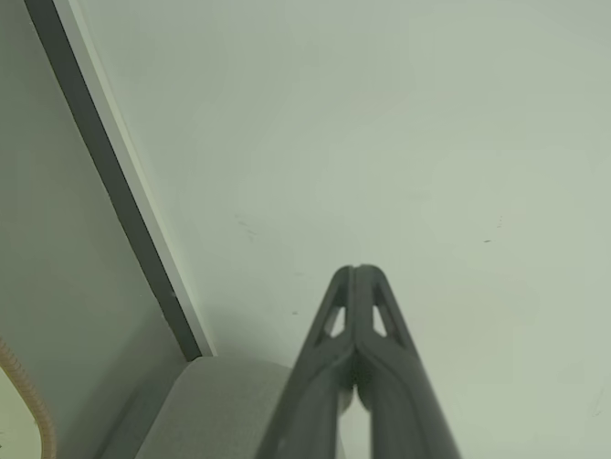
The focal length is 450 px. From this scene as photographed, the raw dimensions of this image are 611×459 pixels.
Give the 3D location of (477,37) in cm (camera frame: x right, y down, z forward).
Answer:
(20.1, -22.4, 51.2)

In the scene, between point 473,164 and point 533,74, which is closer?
point 533,74

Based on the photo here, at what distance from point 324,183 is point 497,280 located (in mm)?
289

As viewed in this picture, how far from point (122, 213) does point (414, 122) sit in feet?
1.476

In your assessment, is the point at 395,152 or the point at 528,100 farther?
the point at 395,152

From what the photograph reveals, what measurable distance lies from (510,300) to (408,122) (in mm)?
301

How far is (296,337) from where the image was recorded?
78.6cm

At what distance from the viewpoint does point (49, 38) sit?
59.9 centimetres

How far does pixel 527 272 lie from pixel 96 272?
0.610 meters

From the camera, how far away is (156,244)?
2.389 ft

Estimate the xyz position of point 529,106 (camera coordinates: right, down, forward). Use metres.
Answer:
(0.271, -0.150, 0.520)

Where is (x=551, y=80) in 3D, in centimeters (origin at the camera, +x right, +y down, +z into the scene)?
(28.1, -17.1, 48.8)

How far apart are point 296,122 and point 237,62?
103 mm

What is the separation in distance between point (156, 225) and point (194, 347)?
0.809 ft

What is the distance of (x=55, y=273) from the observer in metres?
0.590

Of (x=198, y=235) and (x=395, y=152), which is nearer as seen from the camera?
(x=395, y=152)

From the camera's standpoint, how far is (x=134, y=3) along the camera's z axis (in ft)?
1.863

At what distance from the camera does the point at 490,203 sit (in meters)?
0.577

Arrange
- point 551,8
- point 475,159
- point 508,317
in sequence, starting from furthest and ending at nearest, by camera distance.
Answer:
point 508,317
point 475,159
point 551,8

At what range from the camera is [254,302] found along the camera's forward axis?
75.9 centimetres

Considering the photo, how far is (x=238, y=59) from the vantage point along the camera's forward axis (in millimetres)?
582

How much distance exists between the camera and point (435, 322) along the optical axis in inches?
26.99

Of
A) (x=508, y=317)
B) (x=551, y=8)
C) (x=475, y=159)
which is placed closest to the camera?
(x=551, y=8)
